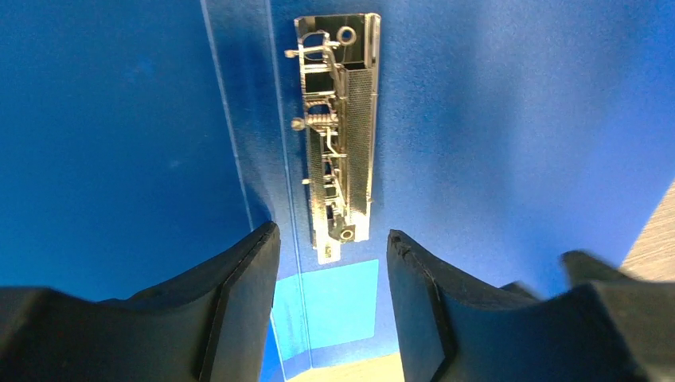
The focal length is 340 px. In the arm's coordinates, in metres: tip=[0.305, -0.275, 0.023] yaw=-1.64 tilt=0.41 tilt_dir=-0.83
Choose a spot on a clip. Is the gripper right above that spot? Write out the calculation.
Clip: at (342, 135)
Spot straight below the gripper: (324, 221)
Offset right in the image ≈ 0.008 m
Offset up in the image ≈ 0.042 m
Image right, in the arm's axes = (cos(yaw), sin(yaw)) = (cos(-1.64), sin(-1.64)) = (-0.069, -0.998)
Image up, in the arm's axes = (-sin(yaw), cos(yaw)) = (0.998, -0.069)
Move = offset right × image right + offset up × image up = 0.008 × (-0.069, -0.998) + 0.042 × (0.998, -0.069) = (0.041, -0.011) m
New position = tip + move = (0.305, -0.275) + (0.041, -0.011) = (0.346, -0.286) m
Length of the move = √(0.041² + (-0.011)²) = 0.042 m
Lined up (within 0.02 m)? 0.042 ≥ 0.02, so no
